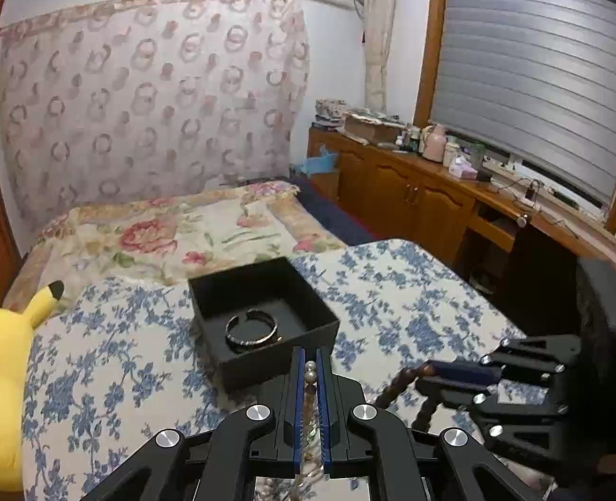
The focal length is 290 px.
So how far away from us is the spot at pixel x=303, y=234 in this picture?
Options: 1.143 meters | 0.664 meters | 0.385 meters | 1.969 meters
1.143 meters

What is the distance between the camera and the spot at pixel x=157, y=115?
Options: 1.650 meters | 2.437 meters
1.650 meters

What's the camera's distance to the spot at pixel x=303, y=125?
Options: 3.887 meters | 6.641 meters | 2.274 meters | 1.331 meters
2.274 meters

